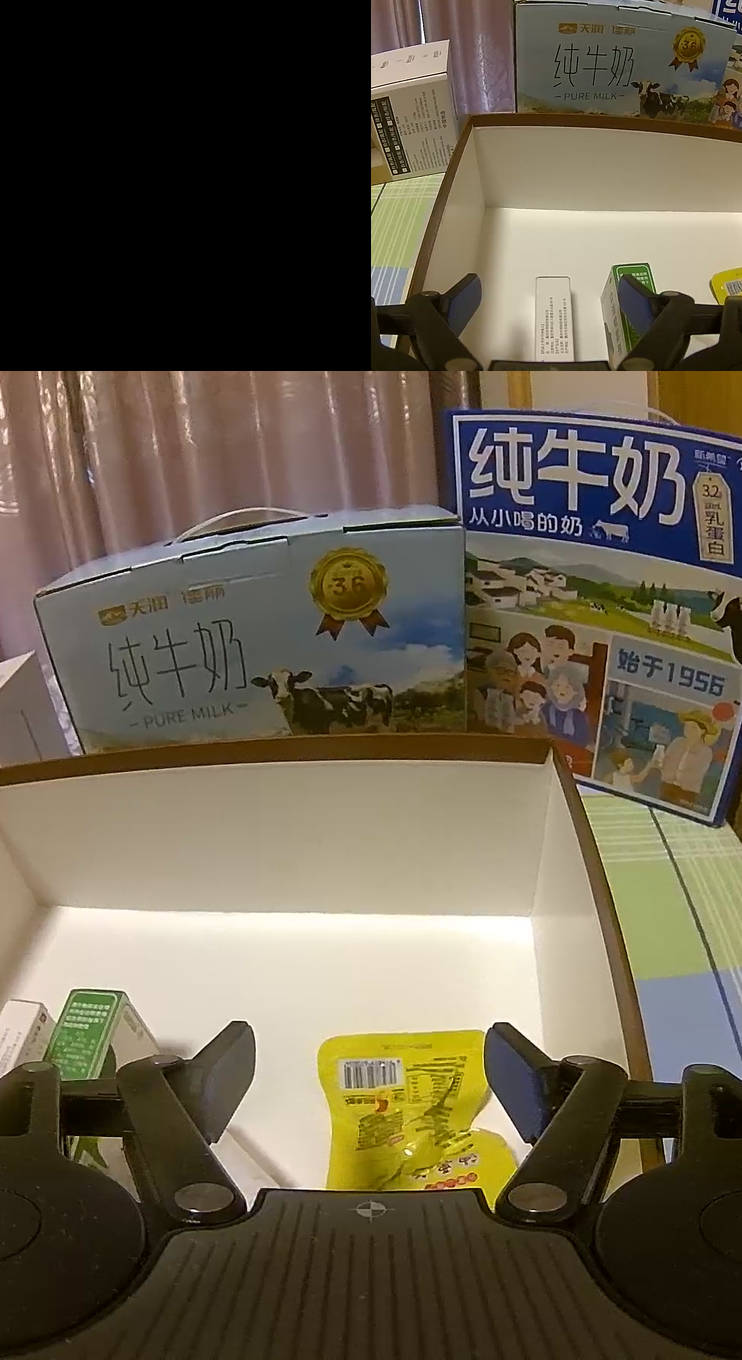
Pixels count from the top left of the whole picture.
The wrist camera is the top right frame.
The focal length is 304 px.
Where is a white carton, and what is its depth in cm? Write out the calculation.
Position in the image: (555, 318)
Edge pixels: (535, 319), (572, 319)
Size in the image = 572 - 535 = 37 px
Actual size ≈ 2.7 cm
Distance from the camera = focal length · actual size / size in the image = 304 · 2.7 / 37 = 22.2 cm
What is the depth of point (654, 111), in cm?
36.0
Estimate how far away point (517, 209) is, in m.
0.329
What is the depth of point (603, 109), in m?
0.347
